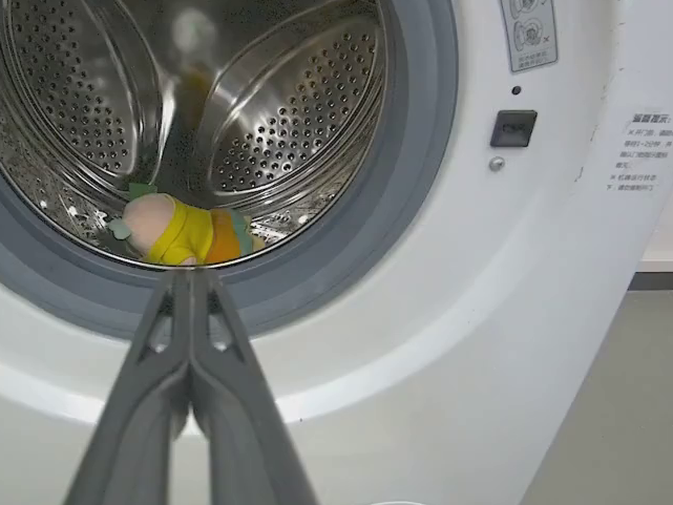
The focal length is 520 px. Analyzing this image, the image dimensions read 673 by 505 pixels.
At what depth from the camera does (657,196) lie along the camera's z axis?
0.359 meters

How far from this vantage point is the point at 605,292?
39.3 centimetres

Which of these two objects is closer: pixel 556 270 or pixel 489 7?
pixel 489 7

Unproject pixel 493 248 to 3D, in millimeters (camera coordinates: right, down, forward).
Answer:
(102, -2, 382)

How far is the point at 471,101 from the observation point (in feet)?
1.073

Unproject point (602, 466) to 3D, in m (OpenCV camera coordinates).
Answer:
(0.332, 0.276, 0.749)

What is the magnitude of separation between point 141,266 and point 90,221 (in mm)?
88

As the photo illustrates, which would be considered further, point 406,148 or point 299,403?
point 299,403

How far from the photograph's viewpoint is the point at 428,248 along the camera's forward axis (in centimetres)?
37.6

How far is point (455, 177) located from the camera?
0.352 metres

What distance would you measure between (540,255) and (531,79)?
11.1 cm

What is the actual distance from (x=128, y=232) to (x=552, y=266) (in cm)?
36.8

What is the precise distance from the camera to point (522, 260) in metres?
0.375

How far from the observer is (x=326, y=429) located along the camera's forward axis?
0.427 metres

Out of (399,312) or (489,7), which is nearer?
(489,7)

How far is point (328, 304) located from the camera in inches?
15.35

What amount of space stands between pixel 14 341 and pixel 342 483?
30.8cm

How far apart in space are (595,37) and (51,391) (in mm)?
438

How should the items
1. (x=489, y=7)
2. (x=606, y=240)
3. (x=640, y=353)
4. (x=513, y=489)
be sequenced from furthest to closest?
(x=640, y=353) → (x=513, y=489) → (x=606, y=240) → (x=489, y=7)

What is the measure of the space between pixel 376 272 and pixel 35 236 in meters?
0.269

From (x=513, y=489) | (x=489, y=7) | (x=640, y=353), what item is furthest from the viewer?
(x=640, y=353)

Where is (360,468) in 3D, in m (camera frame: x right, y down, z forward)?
(0.019, 0.188, 0.461)

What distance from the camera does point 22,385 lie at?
37.0 centimetres
